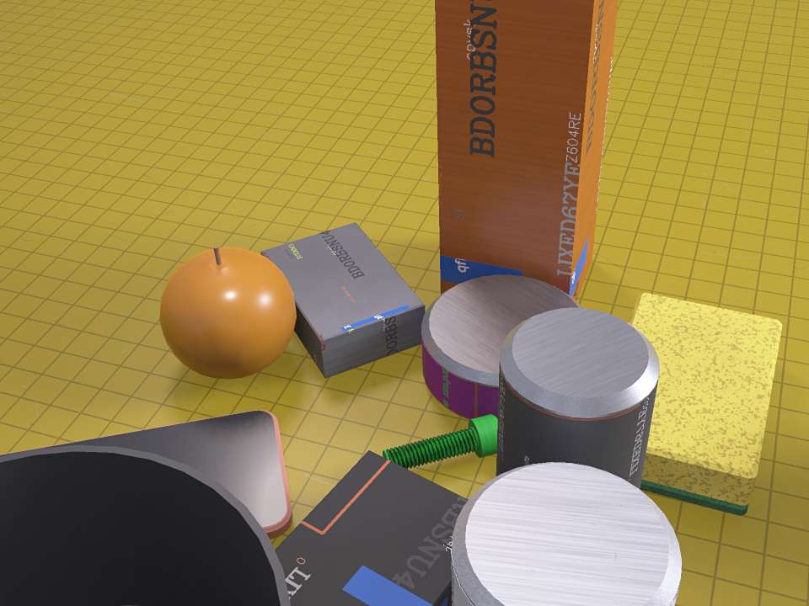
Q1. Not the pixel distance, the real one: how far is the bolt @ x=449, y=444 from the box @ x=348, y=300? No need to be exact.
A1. 105 millimeters

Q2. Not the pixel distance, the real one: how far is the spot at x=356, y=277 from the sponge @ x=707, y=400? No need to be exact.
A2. 194 millimeters

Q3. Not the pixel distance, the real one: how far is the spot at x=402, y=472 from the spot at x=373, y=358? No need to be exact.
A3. 106 millimeters

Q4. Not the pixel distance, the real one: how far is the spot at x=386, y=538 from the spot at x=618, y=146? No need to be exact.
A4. 386 millimeters

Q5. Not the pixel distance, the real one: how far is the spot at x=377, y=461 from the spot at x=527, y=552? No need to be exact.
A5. 161 millimeters

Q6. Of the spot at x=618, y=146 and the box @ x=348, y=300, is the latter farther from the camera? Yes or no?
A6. No

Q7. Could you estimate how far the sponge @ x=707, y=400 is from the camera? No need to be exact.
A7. 460 millimeters

